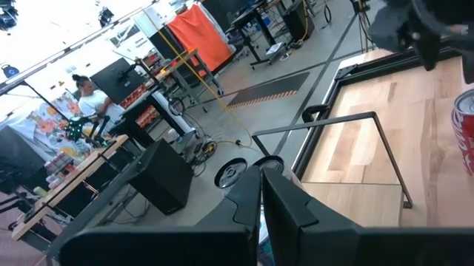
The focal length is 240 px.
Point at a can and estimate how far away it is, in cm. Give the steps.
Pixel: (231, 171)
Edge pixels: (218, 187), (241, 158)
Size in pixels = sqrt((241 - 218)^2 + (187 - 158)^2) = 37 px
Actual size ≈ 5.2 cm
Depth = focal length * actual size / size in pixels = 240 * 5.2 / 37 = 33.7 cm
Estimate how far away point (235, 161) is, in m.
0.343
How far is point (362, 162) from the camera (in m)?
0.468
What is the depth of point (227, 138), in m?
3.096
